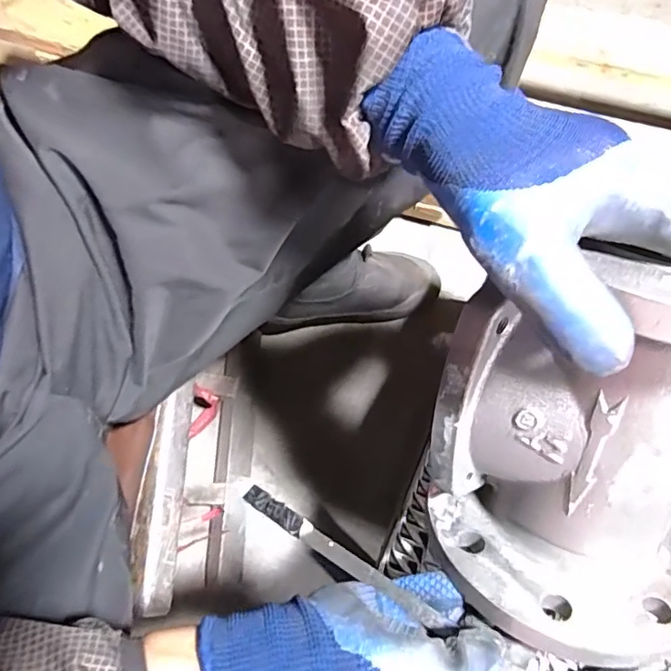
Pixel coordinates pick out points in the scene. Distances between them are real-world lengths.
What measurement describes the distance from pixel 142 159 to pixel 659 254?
269 mm

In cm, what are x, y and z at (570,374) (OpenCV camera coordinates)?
(12.1, 2.0, 26.6)

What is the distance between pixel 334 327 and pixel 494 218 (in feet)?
1.695

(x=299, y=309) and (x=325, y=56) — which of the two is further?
(x=299, y=309)

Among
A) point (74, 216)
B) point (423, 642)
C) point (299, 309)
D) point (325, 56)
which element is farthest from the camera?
point (299, 309)

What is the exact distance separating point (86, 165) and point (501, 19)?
0.238 m

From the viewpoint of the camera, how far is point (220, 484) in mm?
631

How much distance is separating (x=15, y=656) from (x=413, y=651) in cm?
17.5

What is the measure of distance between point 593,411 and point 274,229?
8.39 inches

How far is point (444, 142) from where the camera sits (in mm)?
216

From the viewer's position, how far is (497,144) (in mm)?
207

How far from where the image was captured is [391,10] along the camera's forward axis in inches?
7.93

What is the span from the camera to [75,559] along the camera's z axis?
34.6cm

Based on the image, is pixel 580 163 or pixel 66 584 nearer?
pixel 580 163

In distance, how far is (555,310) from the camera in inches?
7.64

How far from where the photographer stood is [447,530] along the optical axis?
34.7cm

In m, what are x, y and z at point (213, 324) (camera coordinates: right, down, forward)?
(-0.082, -0.007, 0.387)

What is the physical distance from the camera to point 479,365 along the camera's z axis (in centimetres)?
27.9

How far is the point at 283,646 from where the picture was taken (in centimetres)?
26.2

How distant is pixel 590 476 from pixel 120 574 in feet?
0.964

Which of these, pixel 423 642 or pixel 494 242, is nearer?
pixel 494 242

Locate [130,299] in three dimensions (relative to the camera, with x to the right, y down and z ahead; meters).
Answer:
(-0.127, -0.022, 0.361)

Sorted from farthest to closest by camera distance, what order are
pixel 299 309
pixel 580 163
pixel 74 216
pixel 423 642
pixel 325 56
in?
pixel 299 309
pixel 74 216
pixel 423 642
pixel 325 56
pixel 580 163
